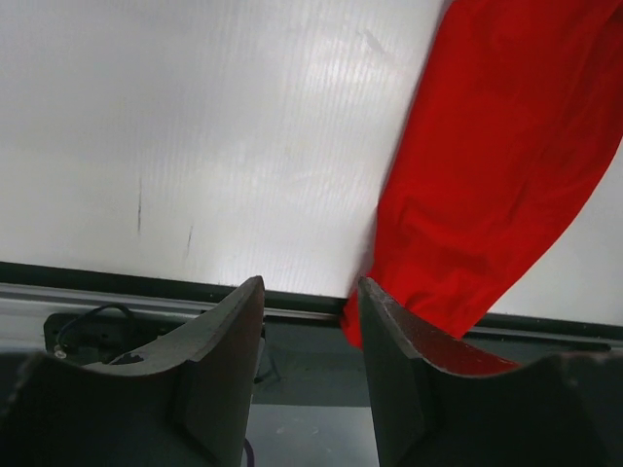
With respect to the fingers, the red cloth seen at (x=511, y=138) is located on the right.
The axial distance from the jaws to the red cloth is 0.170 metres.
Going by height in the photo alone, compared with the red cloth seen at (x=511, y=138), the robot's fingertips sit lower.
